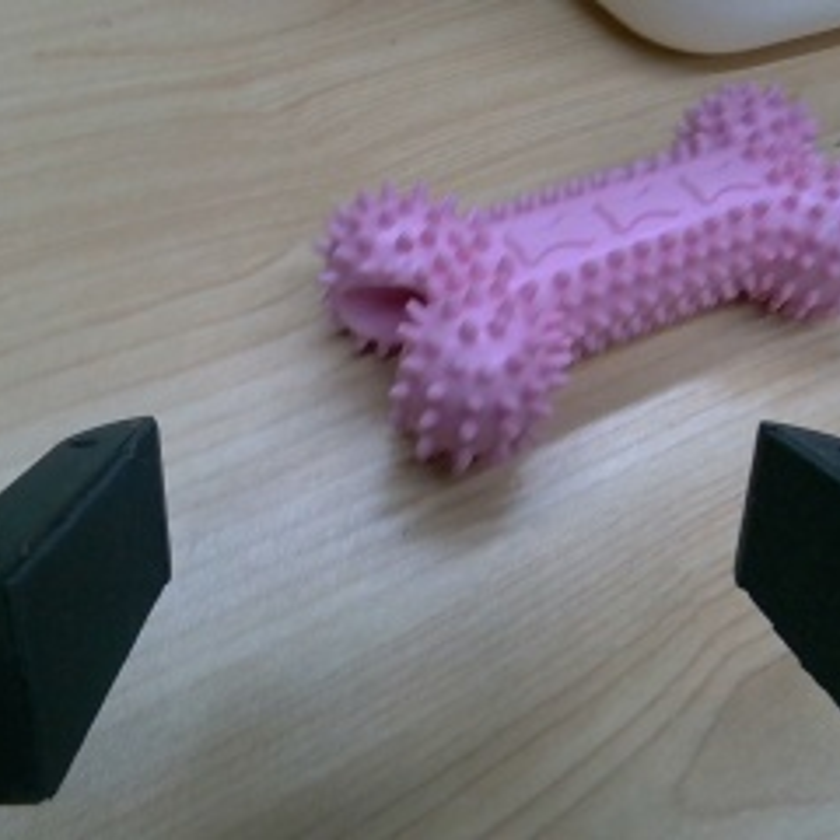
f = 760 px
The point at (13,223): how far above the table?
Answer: Its height is 0 mm.
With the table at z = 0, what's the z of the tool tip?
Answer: The tips are 30 mm up.
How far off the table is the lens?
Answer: The camera is at 130 mm.
